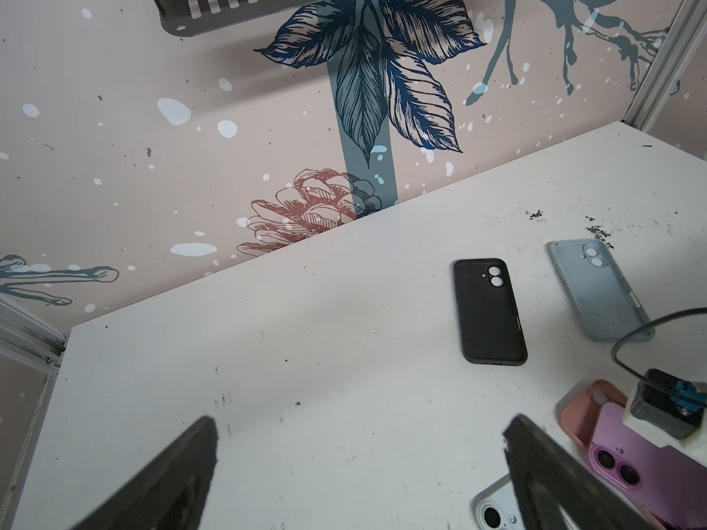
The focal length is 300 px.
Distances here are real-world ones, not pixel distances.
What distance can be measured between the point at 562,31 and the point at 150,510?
690 mm

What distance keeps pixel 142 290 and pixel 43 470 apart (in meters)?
0.24

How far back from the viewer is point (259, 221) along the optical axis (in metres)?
0.51

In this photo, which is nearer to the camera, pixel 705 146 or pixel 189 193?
pixel 189 193

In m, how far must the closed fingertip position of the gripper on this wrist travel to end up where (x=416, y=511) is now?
0.27

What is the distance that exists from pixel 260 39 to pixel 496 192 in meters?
0.44

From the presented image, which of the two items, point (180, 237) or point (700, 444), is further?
point (180, 237)

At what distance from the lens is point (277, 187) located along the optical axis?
1.573ft

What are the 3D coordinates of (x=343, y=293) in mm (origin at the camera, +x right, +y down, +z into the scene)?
(-14, 40, 457)

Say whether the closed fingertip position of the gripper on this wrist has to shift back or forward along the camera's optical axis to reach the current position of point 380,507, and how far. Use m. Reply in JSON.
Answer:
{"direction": "forward", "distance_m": 0.201}

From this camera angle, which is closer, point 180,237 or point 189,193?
point 189,193

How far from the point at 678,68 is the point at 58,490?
113.5 centimetres

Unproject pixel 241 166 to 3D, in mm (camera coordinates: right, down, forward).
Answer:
(-165, -136, 440)

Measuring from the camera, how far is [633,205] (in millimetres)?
476

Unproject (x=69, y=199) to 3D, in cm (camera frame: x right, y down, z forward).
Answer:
(-36.5, -7.9, 39.0)

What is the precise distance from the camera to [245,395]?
15.13 inches

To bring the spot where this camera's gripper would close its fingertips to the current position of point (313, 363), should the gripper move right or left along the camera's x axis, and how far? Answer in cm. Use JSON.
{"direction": "left", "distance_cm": 5.3}

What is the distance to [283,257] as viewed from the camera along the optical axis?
52.0 cm

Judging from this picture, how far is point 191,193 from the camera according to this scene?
1.443ft

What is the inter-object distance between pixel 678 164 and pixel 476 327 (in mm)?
502

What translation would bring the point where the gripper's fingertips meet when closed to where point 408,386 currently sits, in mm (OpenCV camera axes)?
(65, 87, 265)

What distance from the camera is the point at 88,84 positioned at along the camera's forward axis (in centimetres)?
32.6

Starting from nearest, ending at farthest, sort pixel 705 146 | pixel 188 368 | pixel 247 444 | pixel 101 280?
pixel 247 444
pixel 188 368
pixel 101 280
pixel 705 146

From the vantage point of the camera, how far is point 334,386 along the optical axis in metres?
0.37

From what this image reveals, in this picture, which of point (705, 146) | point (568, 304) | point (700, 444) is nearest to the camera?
point (700, 444)

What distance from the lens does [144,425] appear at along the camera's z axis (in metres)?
0.38

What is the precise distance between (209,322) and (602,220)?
63.6 cm
